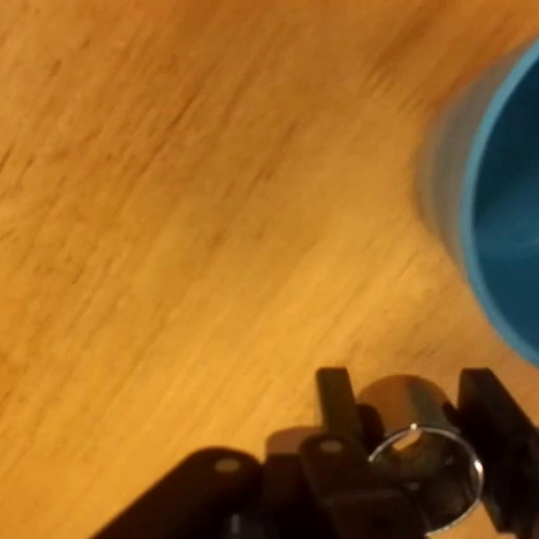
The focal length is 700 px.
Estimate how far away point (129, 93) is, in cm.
19.8
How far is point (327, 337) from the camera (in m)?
0.224
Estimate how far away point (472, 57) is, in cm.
20.0
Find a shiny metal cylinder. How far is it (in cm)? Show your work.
Position in the image: (425, 457)
Endpoints: (381, 378), (456, 522)
Size in the image = √((456 − 381)² + (522 − 378)²) = 162 px
Actual size ≈ 3.7 cm
Depth = focal length × actual size / size in the image = 700 × 3.7 / 162 = 16.0 cm
